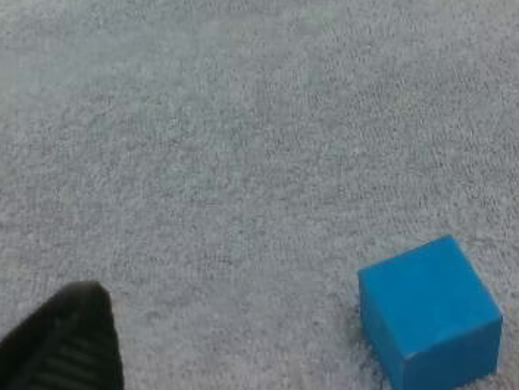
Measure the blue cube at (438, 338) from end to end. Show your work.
True size ≈ 3.9 cm
Endpoints: (403, 252), (458, 386)
Size in pixels = √((458 − 403)² + (386 − 252)²) = 145 px
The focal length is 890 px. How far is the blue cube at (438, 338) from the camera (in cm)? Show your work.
Distance = focal length × true size / size in pixels = 890 × 3.9 / 145 = 23.9 cm
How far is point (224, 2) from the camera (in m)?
0.379
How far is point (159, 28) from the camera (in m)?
0.371
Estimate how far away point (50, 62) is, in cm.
36.2
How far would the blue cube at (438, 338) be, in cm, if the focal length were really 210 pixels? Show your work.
Distance = focal length × true size / size in pixels = 210 × 3.9 / 145 = 5.6 cm
